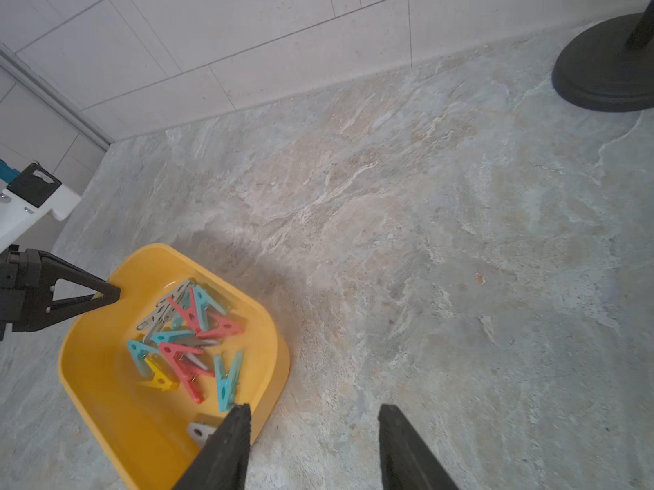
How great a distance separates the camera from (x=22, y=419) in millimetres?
370

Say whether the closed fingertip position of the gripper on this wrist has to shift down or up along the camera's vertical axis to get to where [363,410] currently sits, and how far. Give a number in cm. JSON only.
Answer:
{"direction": "down", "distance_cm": 8.1}

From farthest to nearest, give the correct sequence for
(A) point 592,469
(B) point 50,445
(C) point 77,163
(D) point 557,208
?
(C) point 77,163
(B) point 50,445
(D) point 557,208
(A) point 592,469

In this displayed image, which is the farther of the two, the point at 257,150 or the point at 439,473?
the point at 257,150

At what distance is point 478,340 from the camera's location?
0.765ft

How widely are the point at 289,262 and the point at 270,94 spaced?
336 mm

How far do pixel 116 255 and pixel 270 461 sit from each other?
1.409ft

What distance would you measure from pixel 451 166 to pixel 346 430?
27.5cm

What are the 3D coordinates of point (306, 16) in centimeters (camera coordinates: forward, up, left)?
(41.2, 30.7, 3.0)

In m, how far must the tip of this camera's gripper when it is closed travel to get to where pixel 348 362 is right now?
0.175

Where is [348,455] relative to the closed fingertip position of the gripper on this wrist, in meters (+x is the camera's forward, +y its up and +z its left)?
(0.133, -0.111, -0.022)

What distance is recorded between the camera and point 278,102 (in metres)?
0.496

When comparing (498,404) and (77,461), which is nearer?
(498,404)

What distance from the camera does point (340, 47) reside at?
0.434 meters

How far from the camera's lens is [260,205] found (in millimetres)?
394

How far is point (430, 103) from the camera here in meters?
0.372

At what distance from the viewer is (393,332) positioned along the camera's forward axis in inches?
10.16

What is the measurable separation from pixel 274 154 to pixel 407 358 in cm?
33.4

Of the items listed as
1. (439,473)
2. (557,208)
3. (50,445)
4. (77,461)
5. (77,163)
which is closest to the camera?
(439,473)

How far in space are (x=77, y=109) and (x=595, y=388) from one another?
0.996 m

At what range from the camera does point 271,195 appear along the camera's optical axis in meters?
0.395

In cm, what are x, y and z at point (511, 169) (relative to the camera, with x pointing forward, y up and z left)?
(29.2, 7.1, -18.6)

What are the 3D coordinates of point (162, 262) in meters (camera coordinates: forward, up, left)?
(0.337, -0.021, 0.208)

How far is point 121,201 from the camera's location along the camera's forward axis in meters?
0.543

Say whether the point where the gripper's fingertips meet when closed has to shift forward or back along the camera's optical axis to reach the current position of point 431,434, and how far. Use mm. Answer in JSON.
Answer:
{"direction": "forward", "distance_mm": 122}

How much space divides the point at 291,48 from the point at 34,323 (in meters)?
0.472
